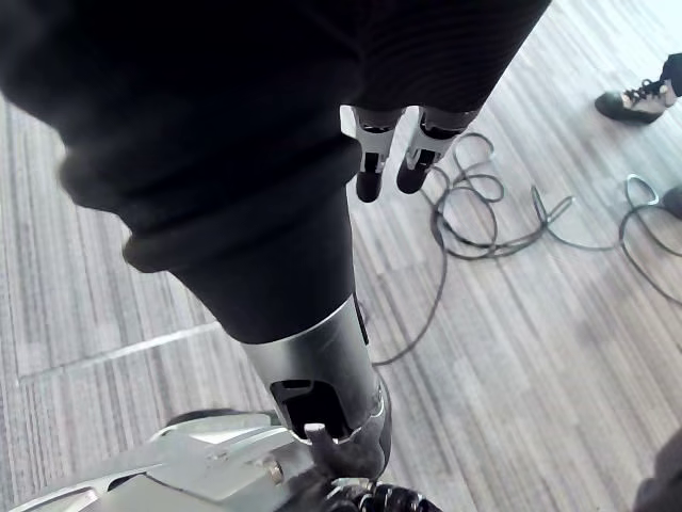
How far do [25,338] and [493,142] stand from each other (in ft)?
3.608

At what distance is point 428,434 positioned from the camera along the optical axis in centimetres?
57.2

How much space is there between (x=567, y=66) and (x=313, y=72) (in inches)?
54.20

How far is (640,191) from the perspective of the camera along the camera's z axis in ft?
2.917

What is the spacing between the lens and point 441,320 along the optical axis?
0.664 m

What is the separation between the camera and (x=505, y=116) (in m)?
0.916

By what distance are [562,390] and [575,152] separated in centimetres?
66.7

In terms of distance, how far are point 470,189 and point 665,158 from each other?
0.684 m

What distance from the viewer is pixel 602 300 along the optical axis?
2.429 ft

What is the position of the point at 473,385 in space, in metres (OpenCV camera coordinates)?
(0.265, 0.221, 0.620)

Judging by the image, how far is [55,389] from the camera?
0.507m

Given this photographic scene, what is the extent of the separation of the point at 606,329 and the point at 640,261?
237 mm

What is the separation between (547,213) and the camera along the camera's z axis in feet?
2.666

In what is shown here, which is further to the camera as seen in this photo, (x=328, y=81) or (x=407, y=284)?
(x=407, y=284)

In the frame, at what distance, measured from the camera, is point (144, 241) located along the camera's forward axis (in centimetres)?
9.7

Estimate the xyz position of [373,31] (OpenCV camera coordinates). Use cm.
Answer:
(0.8, -5.1, 6.9)

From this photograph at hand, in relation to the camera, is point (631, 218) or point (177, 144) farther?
point (631, 218)

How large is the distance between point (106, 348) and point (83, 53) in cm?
60.7

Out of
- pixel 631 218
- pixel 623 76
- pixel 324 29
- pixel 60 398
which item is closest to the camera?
pixel 324 29

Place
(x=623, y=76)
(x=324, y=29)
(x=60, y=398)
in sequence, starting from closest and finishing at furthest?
1. (x=324, y=29)
2. (x=60, y=398)
3. (x=623, y=76)

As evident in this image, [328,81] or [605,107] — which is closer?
[328,81]

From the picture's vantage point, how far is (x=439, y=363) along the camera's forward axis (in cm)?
62.8

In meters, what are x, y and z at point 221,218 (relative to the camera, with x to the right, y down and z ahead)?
(-0.032, -0.014, 0.090)
